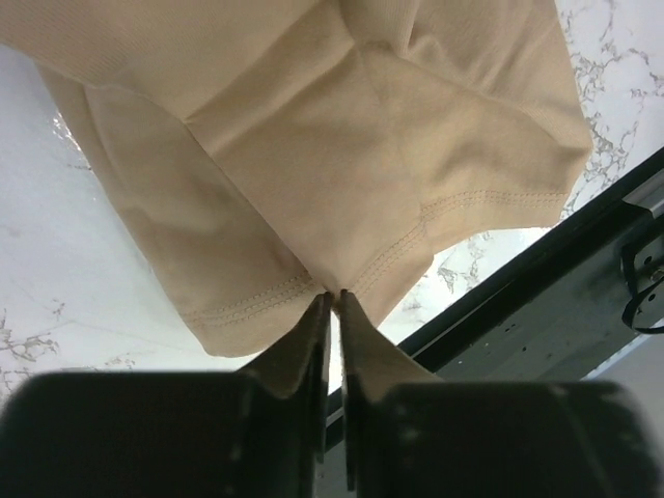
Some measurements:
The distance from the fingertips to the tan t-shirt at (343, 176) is two inches.
